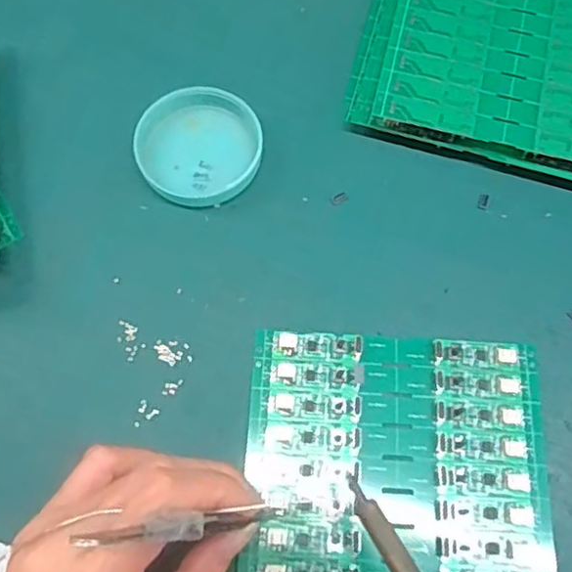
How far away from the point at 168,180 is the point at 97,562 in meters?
0.187

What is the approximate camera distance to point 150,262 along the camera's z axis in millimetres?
325

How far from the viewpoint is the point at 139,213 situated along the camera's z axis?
333 mm

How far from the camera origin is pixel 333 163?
1.125ft

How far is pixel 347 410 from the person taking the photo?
30.3 centimetres

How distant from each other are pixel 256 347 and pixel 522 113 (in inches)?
7.11

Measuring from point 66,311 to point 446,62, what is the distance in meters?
0.231

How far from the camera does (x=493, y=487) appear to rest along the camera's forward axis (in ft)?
0.962

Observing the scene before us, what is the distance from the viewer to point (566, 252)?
0.330m

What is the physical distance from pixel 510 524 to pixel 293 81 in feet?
0.821

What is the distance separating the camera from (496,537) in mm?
286

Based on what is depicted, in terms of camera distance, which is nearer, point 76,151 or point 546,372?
point 546,372

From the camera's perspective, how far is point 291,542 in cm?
28.5

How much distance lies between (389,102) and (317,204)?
0.214 feet

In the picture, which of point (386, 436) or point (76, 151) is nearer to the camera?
point (386, 436)

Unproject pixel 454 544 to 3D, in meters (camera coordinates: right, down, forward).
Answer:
(0.073, 0.111, 0.285)

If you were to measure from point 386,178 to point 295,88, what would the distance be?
7.5 cm

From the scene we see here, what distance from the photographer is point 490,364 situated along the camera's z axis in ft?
1.020

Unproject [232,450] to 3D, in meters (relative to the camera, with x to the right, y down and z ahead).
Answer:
(-0.024, 0.074, 0.298)

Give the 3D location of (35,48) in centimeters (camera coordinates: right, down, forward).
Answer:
(-14.3, -13.5, 36.5)
